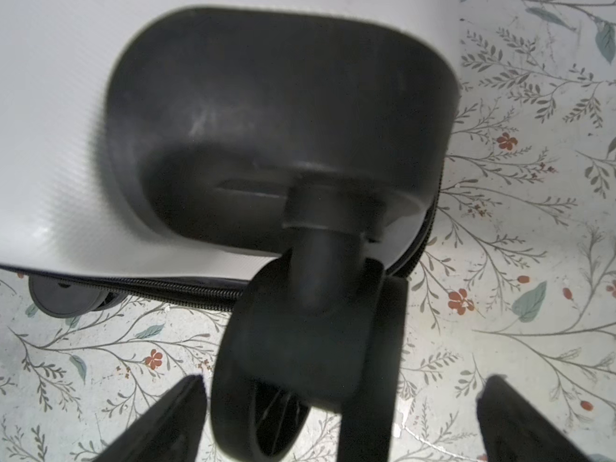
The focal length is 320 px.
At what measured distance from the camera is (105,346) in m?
0.305

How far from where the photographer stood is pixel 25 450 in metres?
0.312

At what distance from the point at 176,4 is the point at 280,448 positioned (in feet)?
0.361

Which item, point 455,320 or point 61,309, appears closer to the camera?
point 455,320

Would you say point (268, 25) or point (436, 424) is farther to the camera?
point (436, 424)

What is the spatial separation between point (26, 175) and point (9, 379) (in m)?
0.357

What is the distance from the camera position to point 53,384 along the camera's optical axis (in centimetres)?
31.3

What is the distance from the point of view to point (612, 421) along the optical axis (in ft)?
0.656

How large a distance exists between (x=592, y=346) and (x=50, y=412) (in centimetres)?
44.3

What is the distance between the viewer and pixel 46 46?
0.070 meters

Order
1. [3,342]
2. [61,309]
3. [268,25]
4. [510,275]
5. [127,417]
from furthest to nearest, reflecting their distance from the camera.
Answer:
[3,342], [127,417], [61,309], [510,275], [268,25]

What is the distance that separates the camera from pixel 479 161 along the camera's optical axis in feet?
0.789

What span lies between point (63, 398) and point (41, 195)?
0.320 meters

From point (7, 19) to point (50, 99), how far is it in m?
0.021

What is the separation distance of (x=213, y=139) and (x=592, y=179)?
0.285 meters

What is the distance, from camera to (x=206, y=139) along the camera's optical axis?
2.49 inches

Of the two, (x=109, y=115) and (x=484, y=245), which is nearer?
(x=109, y=115)

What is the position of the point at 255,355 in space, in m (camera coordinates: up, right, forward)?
(-0.026, -0.011, 0.076)

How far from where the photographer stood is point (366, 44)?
57 millimetres

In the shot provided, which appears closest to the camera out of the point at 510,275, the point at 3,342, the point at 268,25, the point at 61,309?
the point at 268,25

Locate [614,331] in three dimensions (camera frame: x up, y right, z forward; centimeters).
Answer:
(-6.7, 21.9, 20.5)

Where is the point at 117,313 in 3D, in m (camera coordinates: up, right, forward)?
(-0.067, -0.166, 0.306)

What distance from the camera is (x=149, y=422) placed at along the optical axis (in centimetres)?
7.9
